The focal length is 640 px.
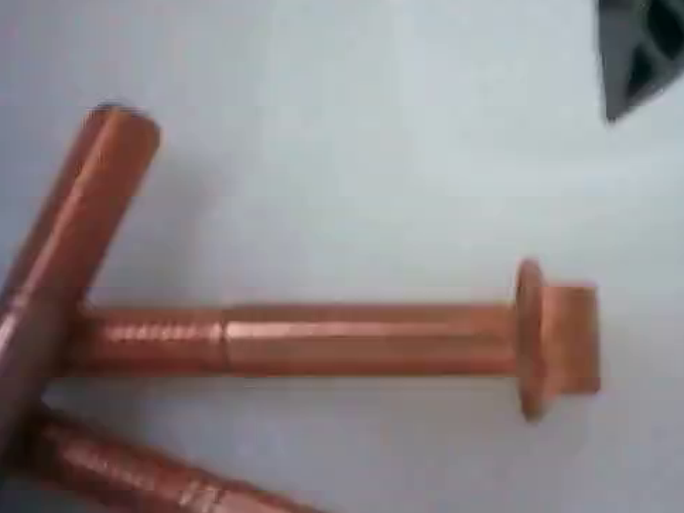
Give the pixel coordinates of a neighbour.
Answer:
[34,314]

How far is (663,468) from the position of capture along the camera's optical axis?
0.187 metres

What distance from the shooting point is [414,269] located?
0.193m

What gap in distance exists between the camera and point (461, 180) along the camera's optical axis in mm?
186

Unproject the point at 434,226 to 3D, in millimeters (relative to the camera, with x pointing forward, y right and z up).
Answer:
(190, 28, 9)

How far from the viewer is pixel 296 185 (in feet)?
0.643

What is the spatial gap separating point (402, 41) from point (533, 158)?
0.168ft

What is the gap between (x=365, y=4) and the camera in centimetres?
18.5

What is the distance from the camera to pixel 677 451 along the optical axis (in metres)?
0.186

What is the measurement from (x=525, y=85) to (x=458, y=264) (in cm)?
5.6

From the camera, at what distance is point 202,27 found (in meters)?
0.194

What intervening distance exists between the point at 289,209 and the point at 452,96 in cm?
6.0

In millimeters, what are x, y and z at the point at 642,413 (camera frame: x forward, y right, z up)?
(186, 89, -47)

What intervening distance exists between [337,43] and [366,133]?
2.8 cm

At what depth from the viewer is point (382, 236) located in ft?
0.633
